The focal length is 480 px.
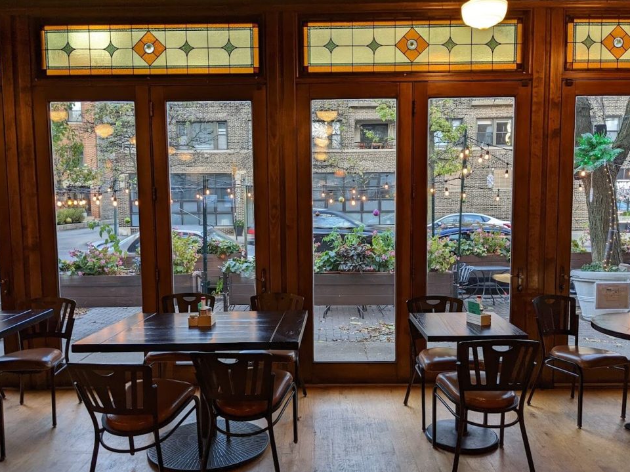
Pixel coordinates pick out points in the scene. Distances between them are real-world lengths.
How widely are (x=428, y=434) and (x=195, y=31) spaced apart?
3.61 meters

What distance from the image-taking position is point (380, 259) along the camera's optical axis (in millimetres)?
4228

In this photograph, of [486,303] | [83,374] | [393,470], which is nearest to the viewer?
[83,374]

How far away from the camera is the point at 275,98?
4.01m

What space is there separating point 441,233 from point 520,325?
1.03 metres

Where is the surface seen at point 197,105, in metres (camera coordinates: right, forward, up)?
(-0.99, 4.08, 1.11)

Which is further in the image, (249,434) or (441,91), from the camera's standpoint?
(441,91)

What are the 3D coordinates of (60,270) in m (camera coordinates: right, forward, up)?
(-2.23, 4.19, -0.30)

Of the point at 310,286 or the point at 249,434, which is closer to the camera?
the point at 249,434

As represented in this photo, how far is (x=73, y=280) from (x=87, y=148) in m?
1.16

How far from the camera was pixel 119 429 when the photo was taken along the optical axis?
7.94 feet

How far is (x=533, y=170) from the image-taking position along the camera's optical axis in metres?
4.04

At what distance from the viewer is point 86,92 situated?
4.04 m

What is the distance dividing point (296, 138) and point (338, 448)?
2412 mm

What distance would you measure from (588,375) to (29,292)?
4.87 m

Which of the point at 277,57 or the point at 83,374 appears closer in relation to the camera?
the point at 83,374

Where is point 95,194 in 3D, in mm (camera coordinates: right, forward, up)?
(-1912, 4173, 363)

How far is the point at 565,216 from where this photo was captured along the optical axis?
4064 mm

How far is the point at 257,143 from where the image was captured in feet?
13.3

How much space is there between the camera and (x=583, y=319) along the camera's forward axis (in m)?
4.24

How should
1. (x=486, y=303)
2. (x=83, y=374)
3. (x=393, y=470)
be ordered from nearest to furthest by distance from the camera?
(x=83, y=374) → (x=393, y=470) → (x=486, y=303)

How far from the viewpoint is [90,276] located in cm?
426

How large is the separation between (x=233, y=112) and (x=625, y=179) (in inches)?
135
